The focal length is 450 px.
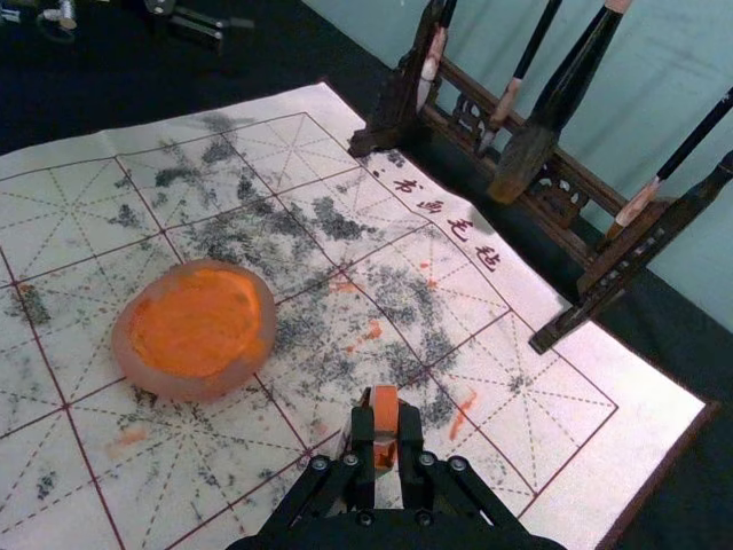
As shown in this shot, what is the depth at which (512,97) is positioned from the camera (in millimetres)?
330

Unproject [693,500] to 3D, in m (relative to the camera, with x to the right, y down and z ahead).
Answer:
(0.210, 0.143, 0.285)

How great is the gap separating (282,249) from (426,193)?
0.515 ft

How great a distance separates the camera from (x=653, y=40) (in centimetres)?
36.1

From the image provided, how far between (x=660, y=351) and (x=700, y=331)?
55 millimetres

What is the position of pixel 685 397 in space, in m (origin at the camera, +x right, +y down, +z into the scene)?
(0.236, 0.089, 0.327)

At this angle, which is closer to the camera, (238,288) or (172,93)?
(238,288)

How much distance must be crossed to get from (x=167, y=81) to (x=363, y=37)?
270 millimetres

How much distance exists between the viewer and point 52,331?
277 millimetres

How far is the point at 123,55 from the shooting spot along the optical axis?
0.482m

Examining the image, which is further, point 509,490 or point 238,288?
point 238,288

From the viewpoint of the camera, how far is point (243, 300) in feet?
0.992

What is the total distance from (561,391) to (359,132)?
29.1 cm

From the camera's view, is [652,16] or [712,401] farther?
[652,16]

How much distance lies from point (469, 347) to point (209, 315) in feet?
0.599

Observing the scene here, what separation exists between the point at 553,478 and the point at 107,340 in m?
0.292

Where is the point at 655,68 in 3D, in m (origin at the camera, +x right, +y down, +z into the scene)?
(0.239, -0.170, 0.366)

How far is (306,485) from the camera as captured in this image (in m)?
0.123

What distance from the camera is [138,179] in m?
0.373

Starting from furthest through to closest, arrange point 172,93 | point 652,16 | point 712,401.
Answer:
point 172,93, point 652,16, point 712,401

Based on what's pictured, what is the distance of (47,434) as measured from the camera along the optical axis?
0.243 meters

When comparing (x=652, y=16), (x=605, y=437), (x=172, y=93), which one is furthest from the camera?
(x=172, y=93)

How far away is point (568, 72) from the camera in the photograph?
0.909ft
